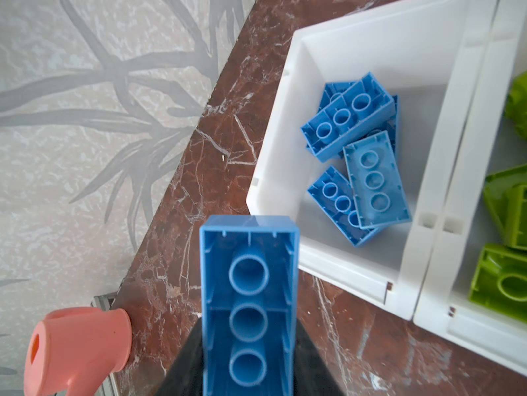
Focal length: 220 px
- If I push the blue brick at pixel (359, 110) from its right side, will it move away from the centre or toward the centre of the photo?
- Toward the centre.
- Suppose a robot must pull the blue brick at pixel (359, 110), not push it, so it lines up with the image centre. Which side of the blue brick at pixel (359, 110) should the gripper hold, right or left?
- Left.
